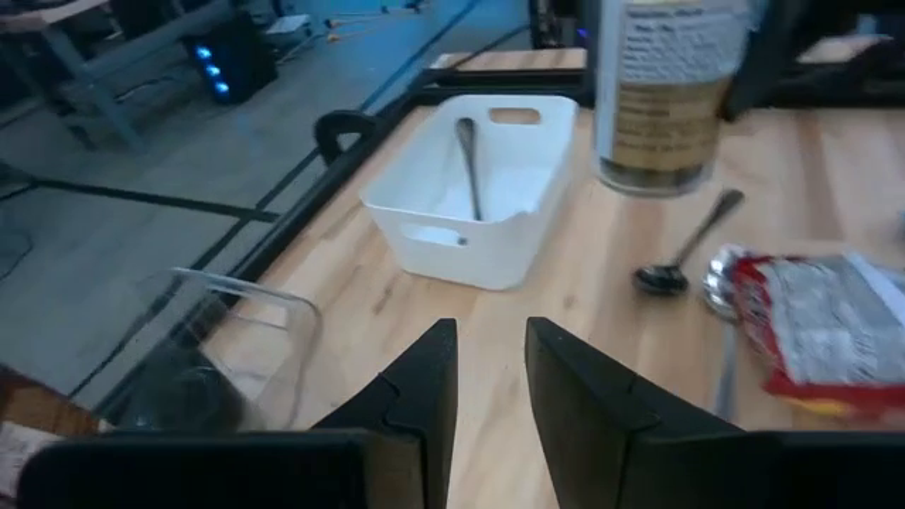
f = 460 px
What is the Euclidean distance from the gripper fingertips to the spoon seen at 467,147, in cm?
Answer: Roughly 40 centimetres.
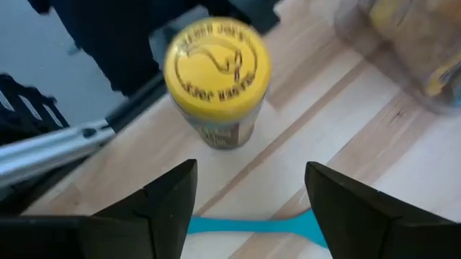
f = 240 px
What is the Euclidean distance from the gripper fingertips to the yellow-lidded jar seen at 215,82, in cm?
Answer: Roughly 4 centimetres.
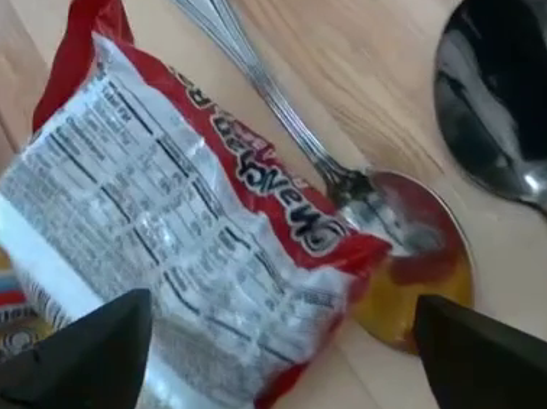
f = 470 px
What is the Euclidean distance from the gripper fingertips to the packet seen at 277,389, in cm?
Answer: Roughly 4 centimetres.
